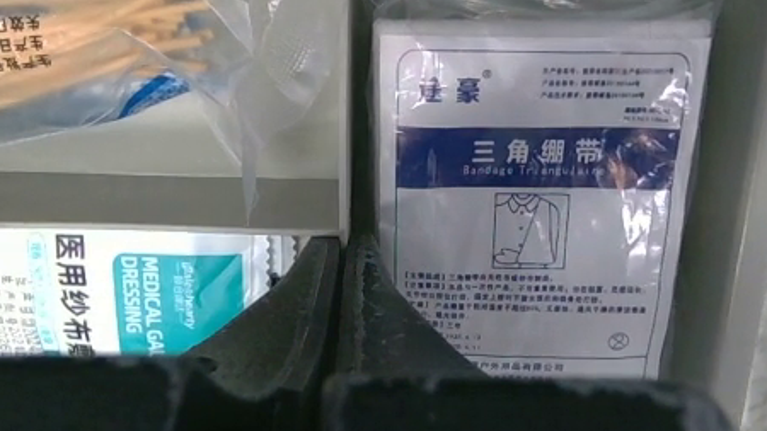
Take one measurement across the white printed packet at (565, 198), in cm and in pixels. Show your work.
Physical span ≈ 6.6 cm
Edges: (379, 198), (684, 198)
Span in the image = 684 − 379 = 305 px
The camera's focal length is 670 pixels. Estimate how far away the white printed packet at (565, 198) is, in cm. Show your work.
Depth = focal length × physical span / span in the image = 670 × 6.6 / 305 = 14.5 cm
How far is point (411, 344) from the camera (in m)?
0.084
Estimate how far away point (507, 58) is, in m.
0.135
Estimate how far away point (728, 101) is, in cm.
14.4
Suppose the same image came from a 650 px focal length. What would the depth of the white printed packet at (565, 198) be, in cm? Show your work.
Depth = focal length × physical span / span in the image = 650 × 6.6 / 305 = 14.1 cm
